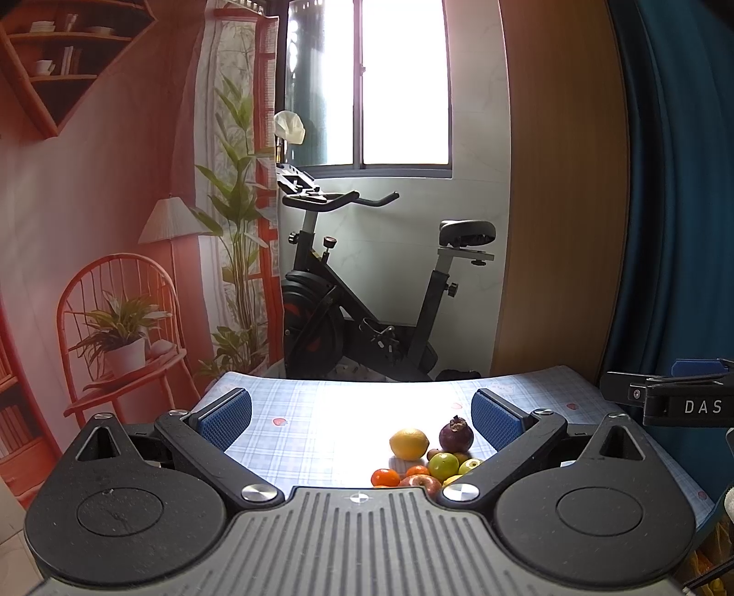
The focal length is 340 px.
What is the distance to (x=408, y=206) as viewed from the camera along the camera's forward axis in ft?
4.732

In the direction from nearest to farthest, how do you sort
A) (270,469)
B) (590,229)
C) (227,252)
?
(270,469) → (590,229) → (227,252)

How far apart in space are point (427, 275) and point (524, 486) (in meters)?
1.498

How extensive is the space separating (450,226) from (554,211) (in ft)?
1.200

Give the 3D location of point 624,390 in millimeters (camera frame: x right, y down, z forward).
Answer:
(155, 46, 154)

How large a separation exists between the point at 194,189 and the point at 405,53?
1264mm

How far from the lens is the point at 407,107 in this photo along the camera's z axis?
4.800 ft

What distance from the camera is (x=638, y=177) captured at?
1.857ft

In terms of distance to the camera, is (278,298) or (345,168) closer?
(278,298)

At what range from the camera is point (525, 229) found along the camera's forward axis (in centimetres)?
74.3

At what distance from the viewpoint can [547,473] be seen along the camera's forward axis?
2.40 inches

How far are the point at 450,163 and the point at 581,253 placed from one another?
0.886 meters

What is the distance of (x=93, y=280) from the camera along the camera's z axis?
26.12 inches

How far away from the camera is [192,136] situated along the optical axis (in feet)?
2.805

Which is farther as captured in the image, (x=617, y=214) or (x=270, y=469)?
(x=617, y=214)

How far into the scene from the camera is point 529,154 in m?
0.681

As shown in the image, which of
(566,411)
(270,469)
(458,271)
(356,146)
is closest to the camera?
(270,469)

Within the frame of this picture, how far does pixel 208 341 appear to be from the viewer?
107.1cm

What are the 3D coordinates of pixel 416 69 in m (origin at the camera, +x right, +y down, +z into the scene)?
(0.275, -1.197, 1.372)

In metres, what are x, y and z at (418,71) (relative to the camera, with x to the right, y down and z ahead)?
(0.286, -1.187, 1.374)

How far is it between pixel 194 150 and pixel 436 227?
1.005 meters

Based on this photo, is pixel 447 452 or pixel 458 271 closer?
pixel 447 452

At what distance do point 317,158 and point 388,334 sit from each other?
109.4 centimetres
